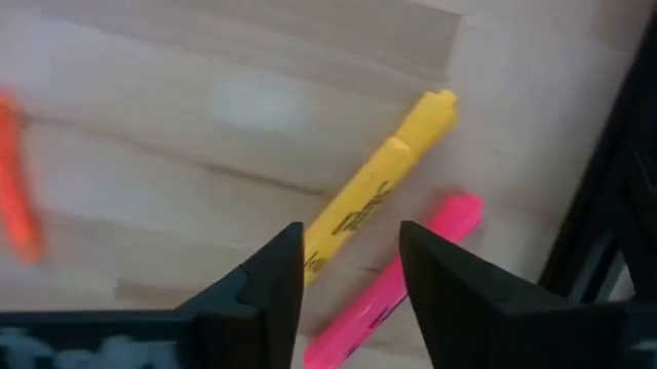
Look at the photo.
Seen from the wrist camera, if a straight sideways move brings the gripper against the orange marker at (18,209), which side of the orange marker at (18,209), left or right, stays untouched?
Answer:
Left.
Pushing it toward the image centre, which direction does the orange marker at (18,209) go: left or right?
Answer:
Right.
